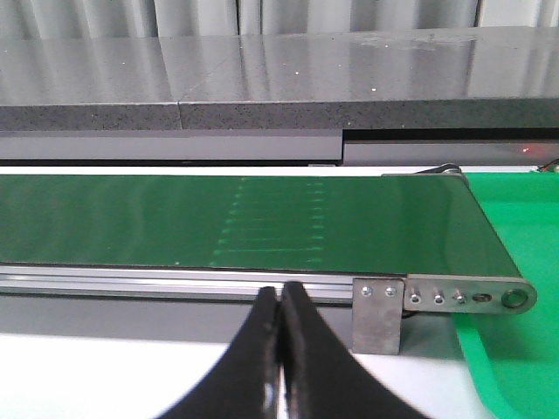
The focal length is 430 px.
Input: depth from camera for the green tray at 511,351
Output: 31.1 centimeters
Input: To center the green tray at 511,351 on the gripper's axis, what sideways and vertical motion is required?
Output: 16.4 centimeters right and 14.0 centimeters down
